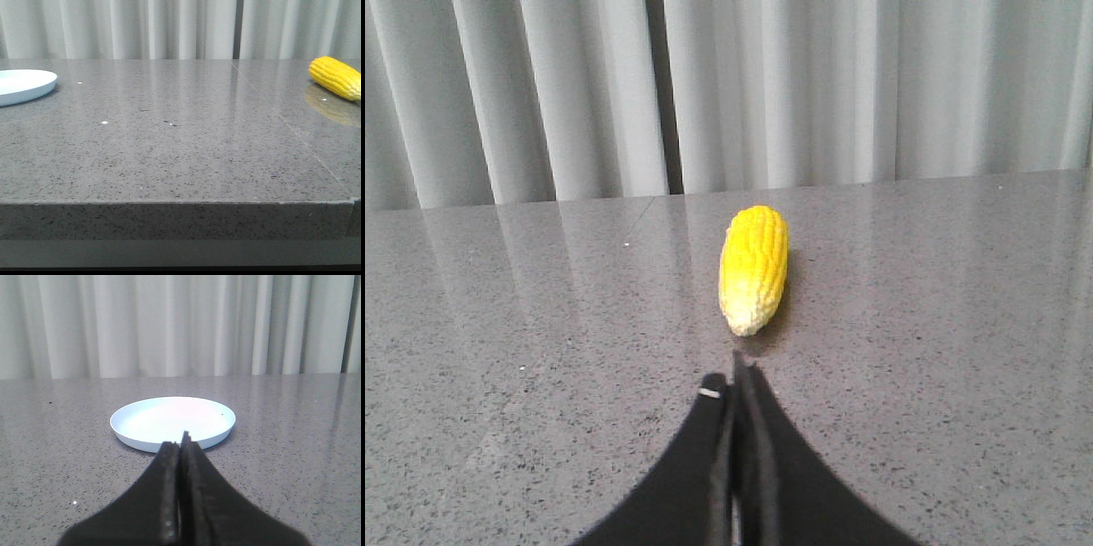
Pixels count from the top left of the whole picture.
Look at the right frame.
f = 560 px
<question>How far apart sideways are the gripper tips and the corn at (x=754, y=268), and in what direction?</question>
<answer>1.4 centimeters to the right</answer>
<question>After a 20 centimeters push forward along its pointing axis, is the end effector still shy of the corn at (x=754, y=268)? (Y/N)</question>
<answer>Y</answer>
